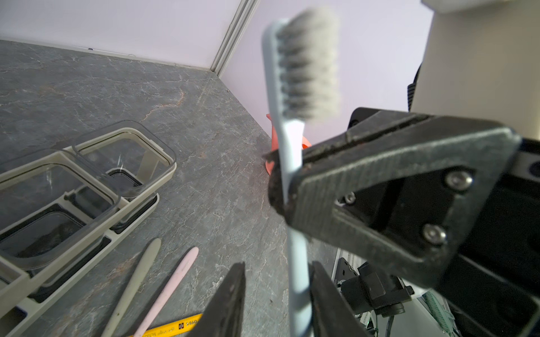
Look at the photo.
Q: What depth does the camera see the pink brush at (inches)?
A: 11.1
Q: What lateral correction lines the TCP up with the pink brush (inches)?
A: left by 4.8
